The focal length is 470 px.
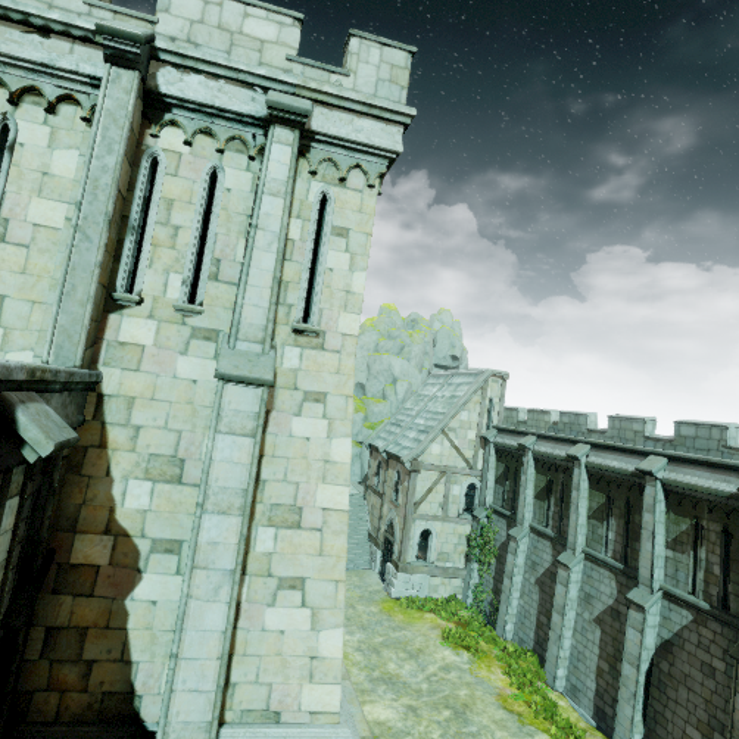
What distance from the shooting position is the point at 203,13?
7.37m

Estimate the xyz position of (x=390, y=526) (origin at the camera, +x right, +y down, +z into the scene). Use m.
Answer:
(1.17, 9.51, 29.73)

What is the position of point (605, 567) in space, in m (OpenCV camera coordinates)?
(9.18, 7.69, 19.80)

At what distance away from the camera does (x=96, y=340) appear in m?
7.00

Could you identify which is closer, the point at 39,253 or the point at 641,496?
the point at 39,253

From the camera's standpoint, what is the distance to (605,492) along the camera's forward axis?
2031cm

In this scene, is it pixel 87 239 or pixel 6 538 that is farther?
pixel 87 239

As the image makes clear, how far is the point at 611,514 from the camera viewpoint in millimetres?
19916

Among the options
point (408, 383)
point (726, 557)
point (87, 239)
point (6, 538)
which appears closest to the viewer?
point (6, 538)

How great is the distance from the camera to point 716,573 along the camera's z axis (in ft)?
51.9

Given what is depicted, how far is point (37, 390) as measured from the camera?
4834mm

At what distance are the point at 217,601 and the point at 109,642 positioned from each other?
5.46 feet

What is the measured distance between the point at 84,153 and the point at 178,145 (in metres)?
1.47

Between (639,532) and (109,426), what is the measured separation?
18.8 meters

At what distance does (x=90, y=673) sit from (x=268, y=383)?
470cm

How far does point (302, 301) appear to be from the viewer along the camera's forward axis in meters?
7.92

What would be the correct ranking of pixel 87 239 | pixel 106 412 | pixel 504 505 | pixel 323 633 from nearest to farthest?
1. pixel 87 239
2. pixel 106 412
3. pixel 323 633
4. pixel 504 505

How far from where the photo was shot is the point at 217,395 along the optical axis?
695 centimetres

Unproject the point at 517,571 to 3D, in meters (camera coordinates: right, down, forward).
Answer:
(7.08, 9.75, 24.21)

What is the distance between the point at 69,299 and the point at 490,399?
2598 cm

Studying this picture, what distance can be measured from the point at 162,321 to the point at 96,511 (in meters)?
2.98

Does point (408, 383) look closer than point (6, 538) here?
No

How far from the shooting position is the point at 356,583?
93.5 feet
